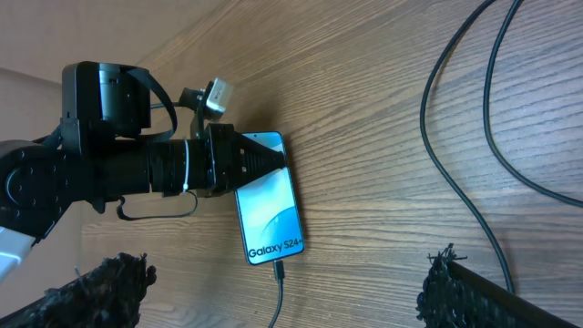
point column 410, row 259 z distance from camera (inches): 12
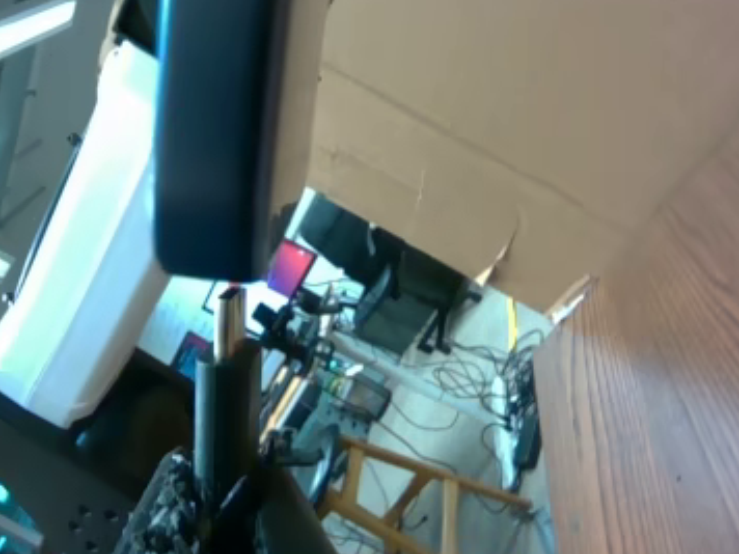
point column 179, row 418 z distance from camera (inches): 14
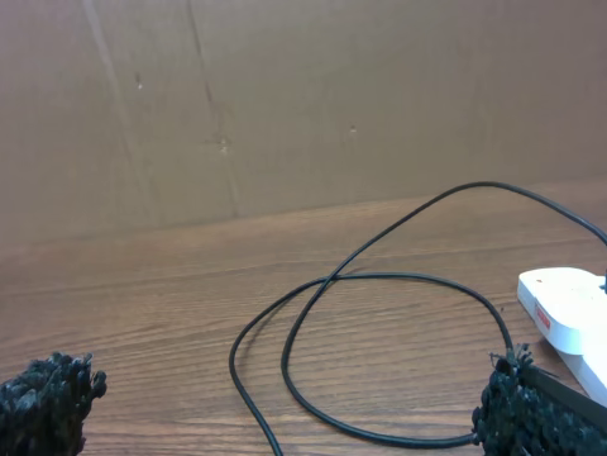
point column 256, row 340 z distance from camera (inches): 15
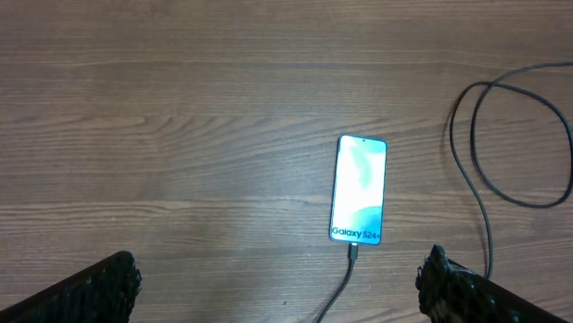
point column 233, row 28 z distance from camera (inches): 19
